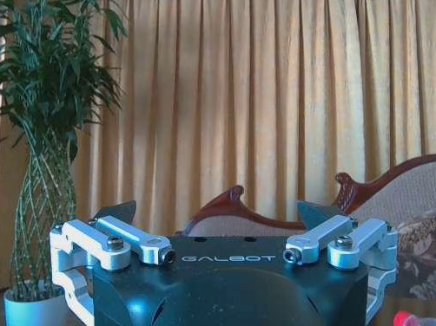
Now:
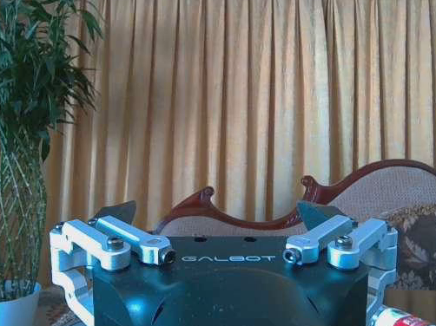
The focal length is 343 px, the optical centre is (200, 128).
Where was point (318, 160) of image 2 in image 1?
[352, 156]
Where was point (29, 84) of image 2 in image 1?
[55, 85]
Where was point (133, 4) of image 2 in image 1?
[156, 1]
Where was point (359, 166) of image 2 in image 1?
[397, 161]
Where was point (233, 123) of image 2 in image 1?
[261, 119]
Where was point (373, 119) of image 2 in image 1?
[411, 111]
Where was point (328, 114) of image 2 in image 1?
[362, 107]
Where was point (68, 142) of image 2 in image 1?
[95, 142]
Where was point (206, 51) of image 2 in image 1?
[231, 46]
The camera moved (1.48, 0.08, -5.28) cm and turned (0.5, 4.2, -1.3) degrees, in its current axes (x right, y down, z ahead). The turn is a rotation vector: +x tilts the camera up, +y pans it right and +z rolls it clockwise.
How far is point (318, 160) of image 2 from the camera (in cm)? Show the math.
In image 1: (352, 156)
Lens distortion: small
Without the rotation = (352, 156) rotated by (-0.5, -4.2, 1.3) degrees = (322, 161)
Parallax in x = 322 - 318 = 4 px, too small to triangulate
Depth by eye ~ 237.2 cm
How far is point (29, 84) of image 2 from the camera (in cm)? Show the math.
In image 1: (55, 85)
Lens distortion: small
Without the rotation = (55, 85) rotated by (-0.5, -4.2, 1.3) degrees = (26, 83)
Parallax in x = 26 - 29 = -3 px, too small to triangulate
Depth by eye ~ 175.5 cm
